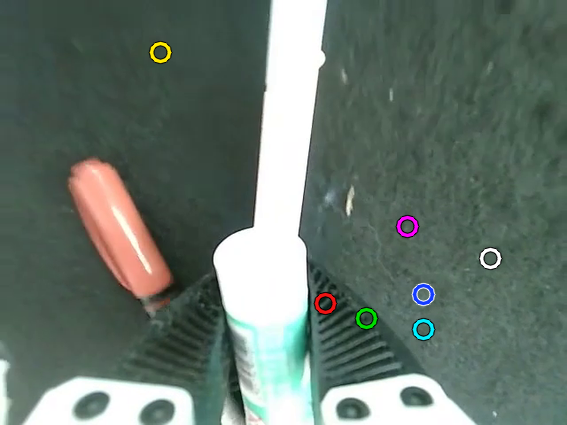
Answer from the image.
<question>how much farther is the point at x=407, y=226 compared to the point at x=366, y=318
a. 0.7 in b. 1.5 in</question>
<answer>b.</answer>
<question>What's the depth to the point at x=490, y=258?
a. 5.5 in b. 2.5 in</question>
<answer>a.</answer>
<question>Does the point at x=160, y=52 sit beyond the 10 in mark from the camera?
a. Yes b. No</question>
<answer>b.</answer>
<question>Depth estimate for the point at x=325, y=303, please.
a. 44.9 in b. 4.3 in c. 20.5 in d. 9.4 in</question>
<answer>b.</answer>
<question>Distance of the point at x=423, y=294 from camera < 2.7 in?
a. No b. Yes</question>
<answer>a.</answer>
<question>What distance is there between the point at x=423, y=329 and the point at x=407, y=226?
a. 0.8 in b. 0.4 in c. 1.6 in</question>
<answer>c.</answer>
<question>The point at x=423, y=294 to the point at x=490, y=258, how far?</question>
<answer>1.0 in</answer>
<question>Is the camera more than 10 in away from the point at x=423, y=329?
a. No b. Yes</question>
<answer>a.</answer>
